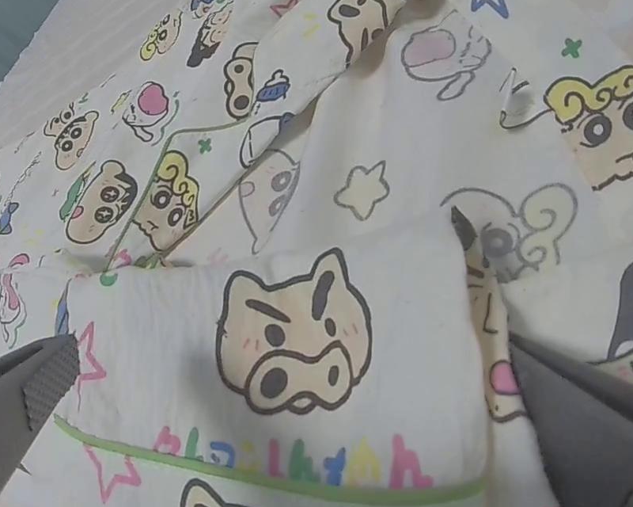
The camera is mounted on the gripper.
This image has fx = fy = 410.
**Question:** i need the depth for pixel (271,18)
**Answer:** 0.198 m

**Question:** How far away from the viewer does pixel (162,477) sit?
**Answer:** 0.111 m

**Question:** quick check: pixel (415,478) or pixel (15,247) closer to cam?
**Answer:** pixel (415,478)

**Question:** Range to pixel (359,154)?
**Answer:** 0.153 m

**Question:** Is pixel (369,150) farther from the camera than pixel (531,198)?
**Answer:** yes

